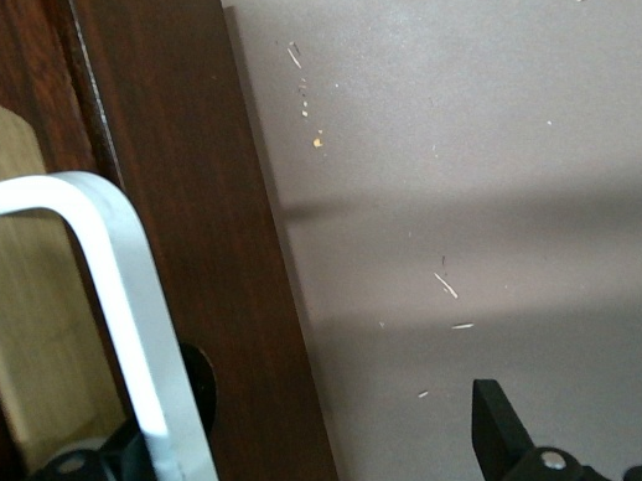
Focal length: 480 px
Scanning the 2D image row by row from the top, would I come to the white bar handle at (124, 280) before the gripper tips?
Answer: yes
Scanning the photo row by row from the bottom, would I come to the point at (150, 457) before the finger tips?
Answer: yes
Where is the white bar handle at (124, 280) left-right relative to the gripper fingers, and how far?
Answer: left: 1.8 in
